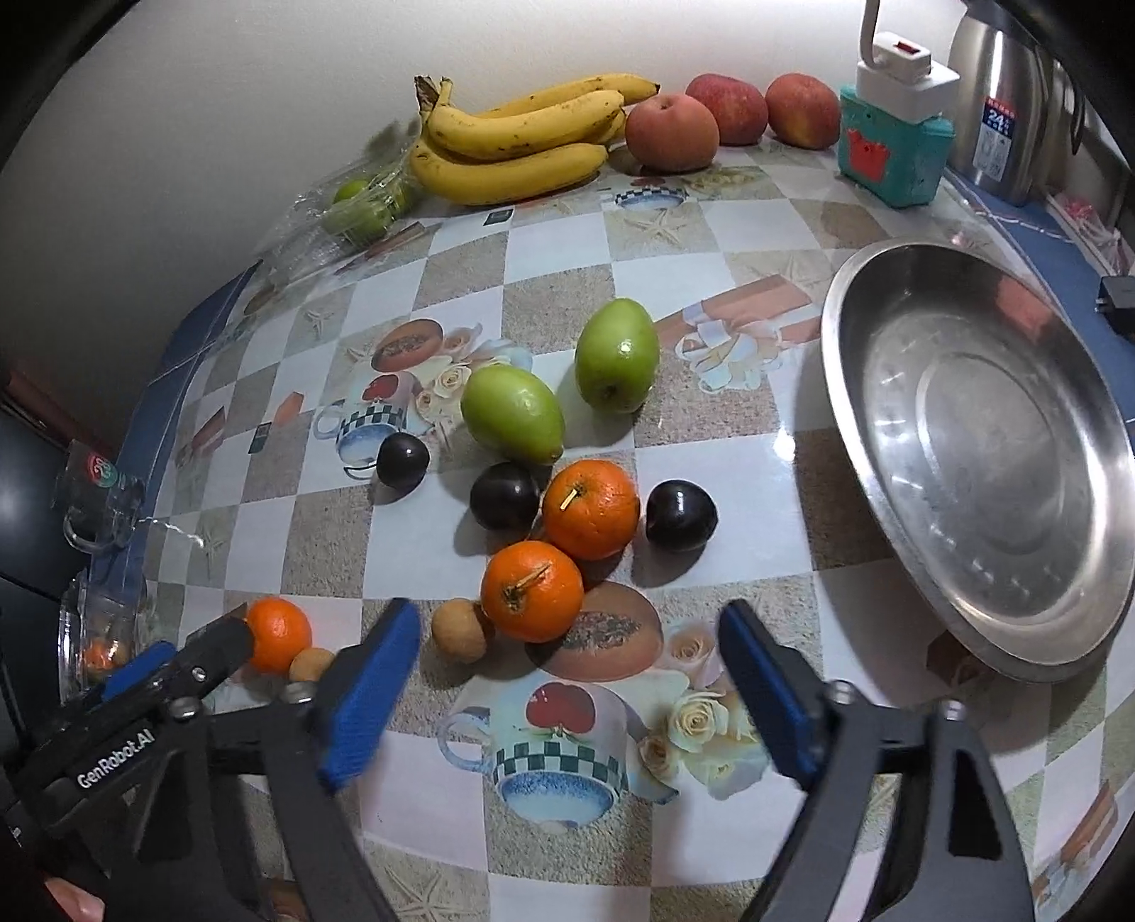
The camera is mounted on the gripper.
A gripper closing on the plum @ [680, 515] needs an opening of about 0.026 m.
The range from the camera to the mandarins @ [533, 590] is 0.140 m.
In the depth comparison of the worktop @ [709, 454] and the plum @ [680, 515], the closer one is the plum.
